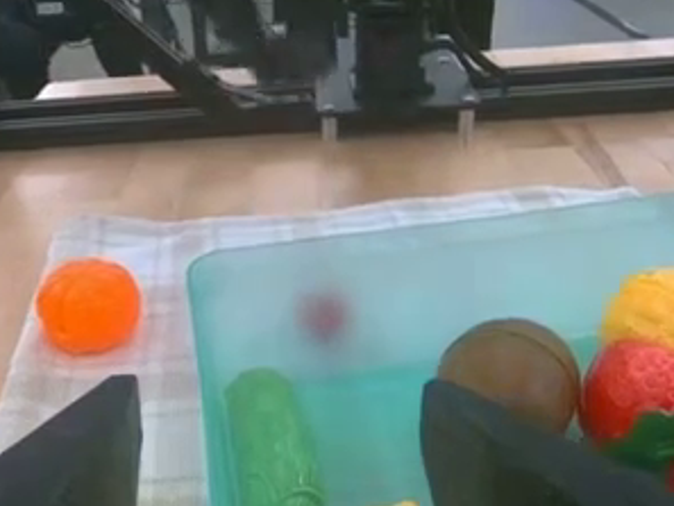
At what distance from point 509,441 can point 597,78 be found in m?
0.621

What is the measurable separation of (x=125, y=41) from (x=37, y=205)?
15.5 cm

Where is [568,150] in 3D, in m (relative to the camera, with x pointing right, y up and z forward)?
(0.164, 0.073, 0.573)

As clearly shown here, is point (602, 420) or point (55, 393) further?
point (55, 393)

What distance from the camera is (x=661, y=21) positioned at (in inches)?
146.81

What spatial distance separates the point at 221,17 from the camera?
11.81 inches

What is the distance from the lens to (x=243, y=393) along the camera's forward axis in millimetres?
298

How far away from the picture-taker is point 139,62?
1.934 ft

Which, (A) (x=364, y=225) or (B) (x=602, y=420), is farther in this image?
(A) (x=364, y=225)

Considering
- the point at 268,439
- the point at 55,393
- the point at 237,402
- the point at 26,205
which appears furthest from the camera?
the point at 26,205

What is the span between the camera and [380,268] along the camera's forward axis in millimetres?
336

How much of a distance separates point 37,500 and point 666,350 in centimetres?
27.4

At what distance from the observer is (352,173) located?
55.0 centimetres

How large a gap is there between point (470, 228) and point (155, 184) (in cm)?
28.3

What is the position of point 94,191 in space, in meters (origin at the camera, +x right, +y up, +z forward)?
(-0.183, 0.047, 0.536)

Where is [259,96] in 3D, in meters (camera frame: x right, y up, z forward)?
(-0.067, 0.131, 0.625)

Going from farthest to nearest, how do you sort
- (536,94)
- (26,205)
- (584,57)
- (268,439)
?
(584,57), (536,94), (26,205), (268,439)

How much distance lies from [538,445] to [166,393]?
276 mm

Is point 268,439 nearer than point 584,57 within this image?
Yes

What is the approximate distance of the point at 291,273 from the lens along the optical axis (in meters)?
0.326

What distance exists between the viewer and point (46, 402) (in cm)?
32.1

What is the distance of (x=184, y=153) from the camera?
1.937 feet
